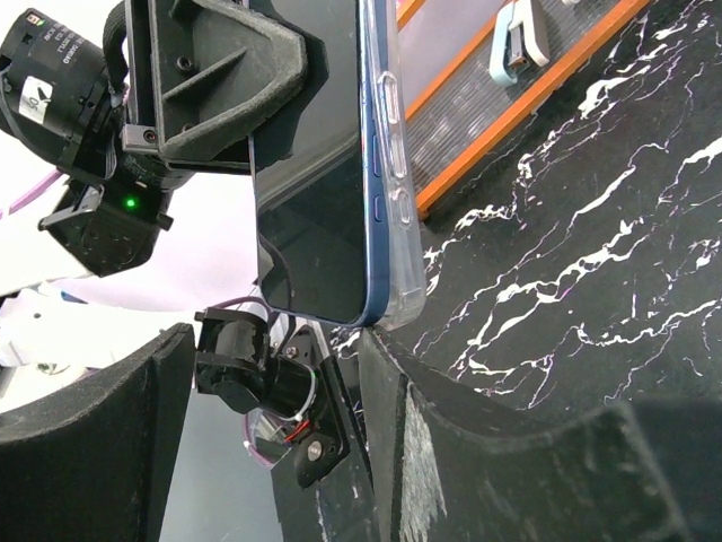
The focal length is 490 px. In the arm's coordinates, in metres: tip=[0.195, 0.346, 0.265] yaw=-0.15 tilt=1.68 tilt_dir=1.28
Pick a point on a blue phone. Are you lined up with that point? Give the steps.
Blue phone: at (314, 146)
Where the gripper would land, going straight down: (651, 539)
Gap right in the image ≈ 0.042 m (measured in the arm's xy plane; from this camera angle, the point appears left of the landing spot)
Gap up in the image ≈ 0.035 m
Image right, in the arm's axes = (cos(yaw), sin(yaw)) = (cos(-0.15), sin(-0.15)) = (0.989, -0.149)
Image up, in the arm's axes = (-sin(yaw), cos(yaw)) = (0.149, 0.989)
Move = gap right * image right + gap up * image up = 0.042 * (0.989, -0.149) + 0.035 * (0.149, 0.989) = (0.047, 0.028) m
New position = tip + move = (0.195, 0.346) + (0.047, 0.028) = (0.242, 0.374) m
Distance to move = sqrt(0.047^2 + 0.028^2) = 0.055 m
Lined up (within 0.02 m)? 0.055 >= 0.02, so no
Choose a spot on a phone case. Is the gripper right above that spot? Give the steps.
Phone case: at (406, 268)
Where the gripper would land, going straight down: (651, 539)
Gap right in the image ≈ 0.042 m (measured in the arm's xy plane; from this camera angle, the point appears left of the landing spot)
Gap up in the image ≈ 0.000 m
Image right, in the arm's axes = (cos(yaw), sin(yaw)) = (cos(-0.15), sin(-0.15)) = (0.989, -0.149)
Image up, in the arm's axes = (-sin(yaw), cos(yaw)) = (0.149, 0.989)
Move = gap right * image right + gap up * image up = 0.042 * (0.989, -0.149) + 0.000 * (0.149, 0.989) = (0.042, -0.006) m
New position = tip + move = (0.195, 0.346) + (0.042, -0.006) = (0.237, 0.340) m
Distance to move = sqrt(0.042^2 + (-0.006)^2) = 0.042 m
Lined up (within 0.02 m)? 0.042 >= 0.02, so no
